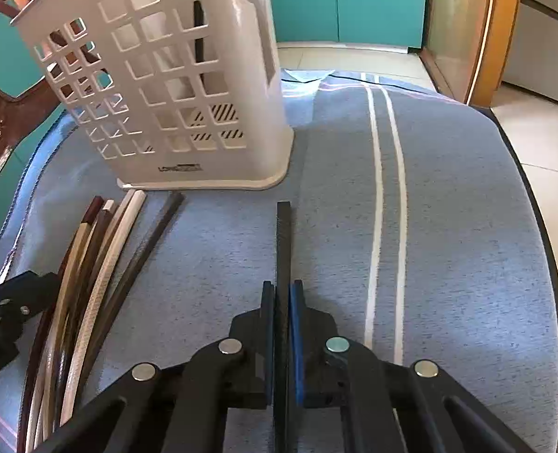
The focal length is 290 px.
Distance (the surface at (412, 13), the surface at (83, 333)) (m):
1.502
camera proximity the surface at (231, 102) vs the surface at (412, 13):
surface at (231, 102)
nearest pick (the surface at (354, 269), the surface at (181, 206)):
surface at (354, 269)
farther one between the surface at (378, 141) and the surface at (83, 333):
surface at (378, 141)
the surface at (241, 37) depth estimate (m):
0.098
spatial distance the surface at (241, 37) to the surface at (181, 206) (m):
0.109
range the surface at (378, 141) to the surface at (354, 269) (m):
0.088
